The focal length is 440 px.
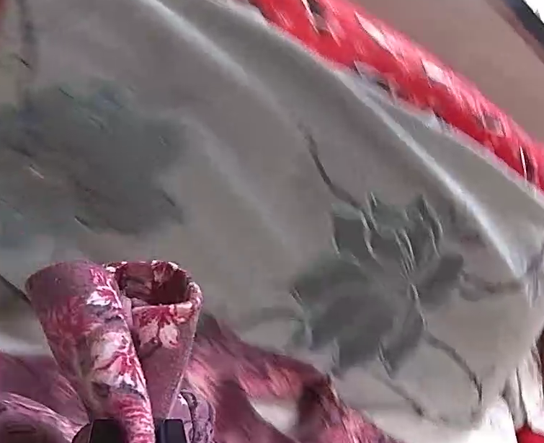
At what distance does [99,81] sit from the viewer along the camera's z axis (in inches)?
9.21

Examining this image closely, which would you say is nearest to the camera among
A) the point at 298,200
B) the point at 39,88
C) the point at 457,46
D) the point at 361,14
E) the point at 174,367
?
the point at 174,367

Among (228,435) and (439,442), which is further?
(439,442)

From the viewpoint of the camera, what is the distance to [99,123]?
0.234m

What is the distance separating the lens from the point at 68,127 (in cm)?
23.0

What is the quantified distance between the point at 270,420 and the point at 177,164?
192 mm

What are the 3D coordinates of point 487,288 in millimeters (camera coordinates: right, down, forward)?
(203, 48, 375)

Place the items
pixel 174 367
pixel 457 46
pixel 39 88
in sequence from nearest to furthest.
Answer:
1. pixel 174 367
2. pixel 39 88
3. pixel 457 46

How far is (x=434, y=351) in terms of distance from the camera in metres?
0.381

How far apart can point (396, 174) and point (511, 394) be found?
2.026ft

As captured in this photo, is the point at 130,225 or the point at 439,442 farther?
the point at 439,442

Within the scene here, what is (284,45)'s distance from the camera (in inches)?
10.48

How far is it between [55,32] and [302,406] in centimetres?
32.3

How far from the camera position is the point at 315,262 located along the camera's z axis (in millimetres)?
306

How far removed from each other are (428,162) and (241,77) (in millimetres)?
149

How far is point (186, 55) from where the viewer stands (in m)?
0.247

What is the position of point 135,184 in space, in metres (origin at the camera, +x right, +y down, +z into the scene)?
(-0.077, -0.023, 0.247)

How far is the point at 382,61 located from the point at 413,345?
0.241 metres

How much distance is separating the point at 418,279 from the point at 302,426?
14.8 centimetres

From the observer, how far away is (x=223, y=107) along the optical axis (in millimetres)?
260

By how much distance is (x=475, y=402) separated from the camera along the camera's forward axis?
0.456m

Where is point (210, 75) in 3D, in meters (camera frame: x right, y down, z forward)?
(-0.032, -0.087, 0.253)

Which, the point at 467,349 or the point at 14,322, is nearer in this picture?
the point at 14,322
